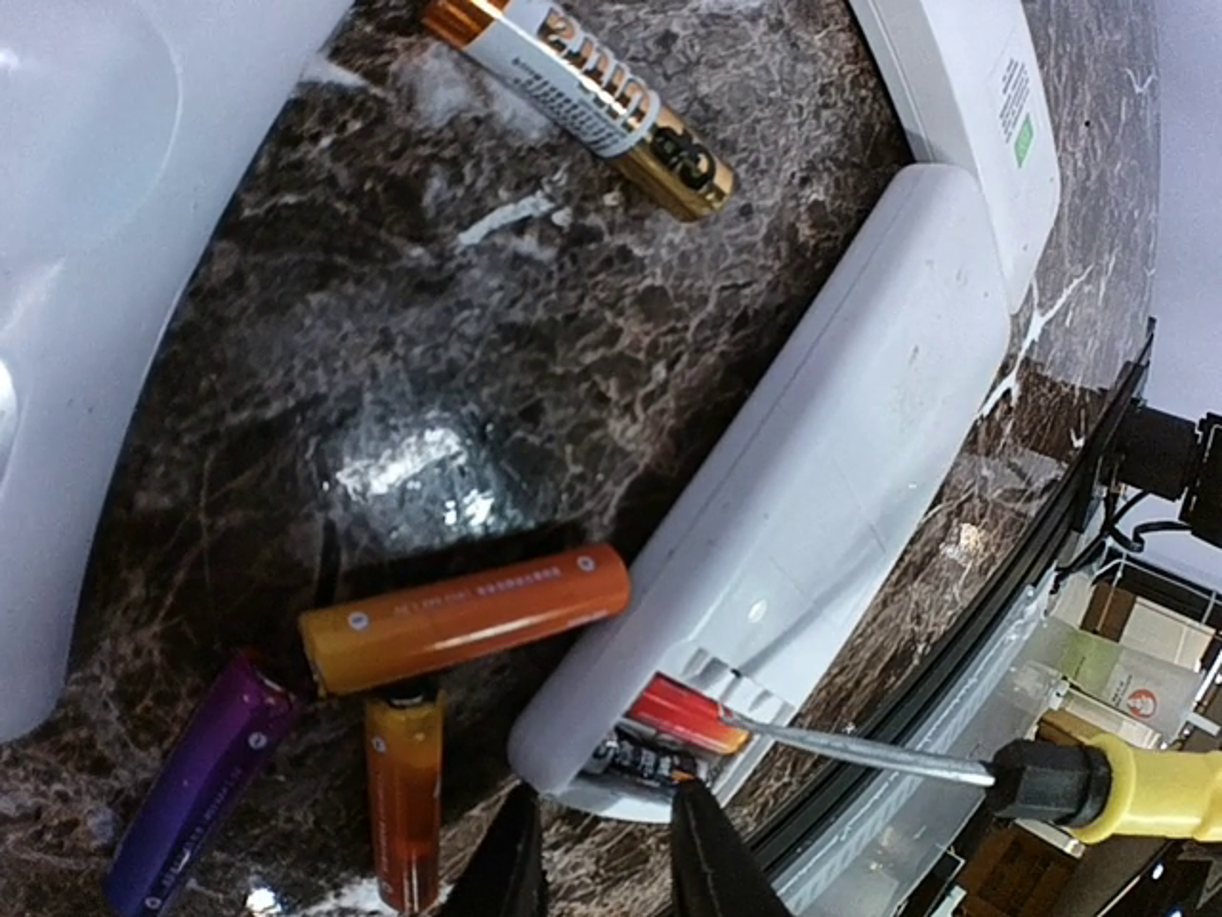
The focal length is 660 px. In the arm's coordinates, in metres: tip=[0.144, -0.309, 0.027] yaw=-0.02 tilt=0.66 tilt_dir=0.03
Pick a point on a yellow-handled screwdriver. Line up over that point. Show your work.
Yellow-handled screwdriver: at (1104, 788)
Where the gripper would land: (603, 801)
Offset right in the picture ≈ 0.050 m
Offset up in the picture ≈ 0.009 m
Picture right, in the arm's axes = (cos(yaw), sin(yaw)) = (cos(-0.02), sin(-0.02)) = (1.000, -0.020)
Picture up, in the arm's axes = (-sin(yaw), cos(yaw)) = (0.020, 1.000)
Move = offset right · picture right + offset up · picture up = 0.050 · (1.000, -0.020) + 0.009 · (0.020, 1.000) = (0.050, 0.008) m
New position = tip + move = (0.144, -0.309) + (0.050, 0.008) = (0.194, -0.301) m
Length of the move = √(0.050² + 0.008²) = 0.051 m
Already lined up (within 0.02 m)? 0.051 ≥ 0.02, so no
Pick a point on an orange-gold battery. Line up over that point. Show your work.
Orange-gold battery: at (527, 42)
Where the gripper would land: (603, 801)
Offset right in the picture ≈ -0.005 m
Offset up in the picture ≈ 0.102 m
Picture right, in the arm's axes = (cos(yaw), sin(yaw)) = (cos(-0.02), sin(-0.02)) = (1.000, -0.020)
Picture up, in the arm's axes = (-sin(yaw), cos(yaw)) = (0.020, 1.000)
Move = offset right · picture right + offset up · picture up = -0.005 · (1.000, -0.020) + 0.102 · (0.020, 1.000) = (-0.003, 0.102) m
New position = tip + move = (0.144, -0.309) + (-0.003, 0.102) = (0.141, -0.207) m
Length of the move = √((-0.003)² + 0.102²) = 0.102 m
Already lined up (within 0.02 m)? 0.102 ≥ 0.02, so no
